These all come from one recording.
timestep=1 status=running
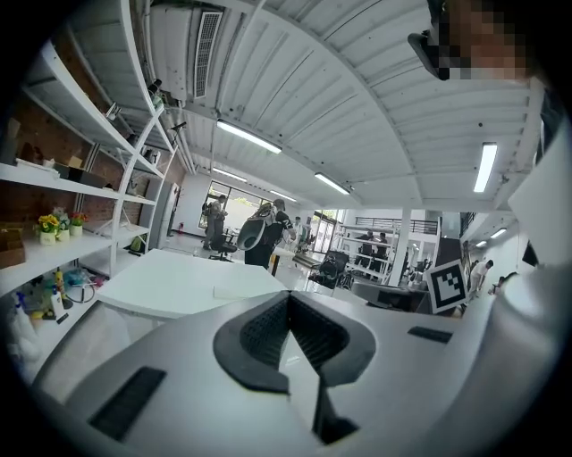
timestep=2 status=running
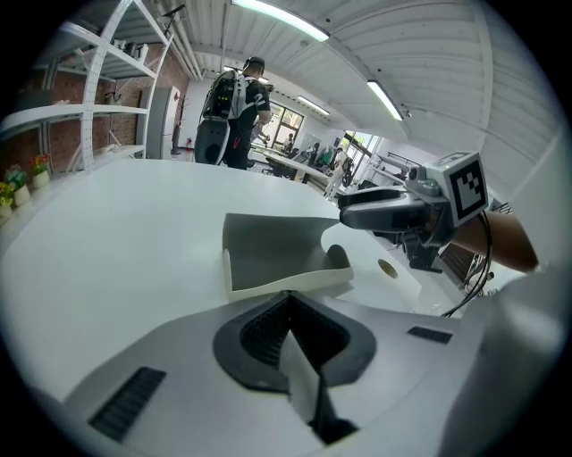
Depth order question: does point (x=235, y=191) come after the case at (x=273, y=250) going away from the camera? yes
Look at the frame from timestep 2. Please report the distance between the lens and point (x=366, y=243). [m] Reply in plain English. Roughly 0.33 m.
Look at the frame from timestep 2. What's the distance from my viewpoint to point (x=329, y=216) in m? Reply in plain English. It's roughly 0.39 m from the lens.
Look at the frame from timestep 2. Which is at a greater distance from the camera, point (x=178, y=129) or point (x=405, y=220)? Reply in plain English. point (x=178, y=129)
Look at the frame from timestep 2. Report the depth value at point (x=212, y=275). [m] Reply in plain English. 0.13 m from the camera.
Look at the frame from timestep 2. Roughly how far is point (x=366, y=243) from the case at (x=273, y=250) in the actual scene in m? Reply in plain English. Somewhere around 0.27 m.
